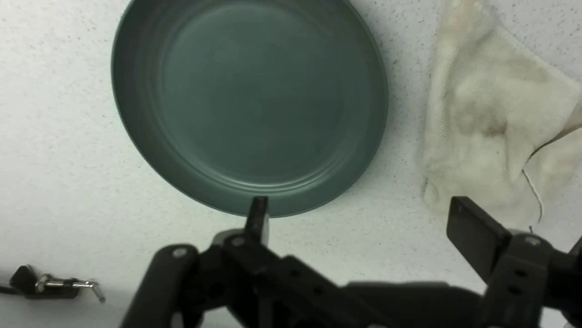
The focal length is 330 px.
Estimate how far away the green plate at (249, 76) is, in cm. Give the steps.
True span ≈ 26.3 cm
Opposite edges: (118, 108), (386, 108)
Span in pixels = 386 - 118 = 268 px
Distance = focal length · true span / span in pixels = 330 · 26.3 / 268 = 32.4 cm
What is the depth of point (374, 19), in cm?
28.4
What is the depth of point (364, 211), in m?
0.40
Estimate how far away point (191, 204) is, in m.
0.42
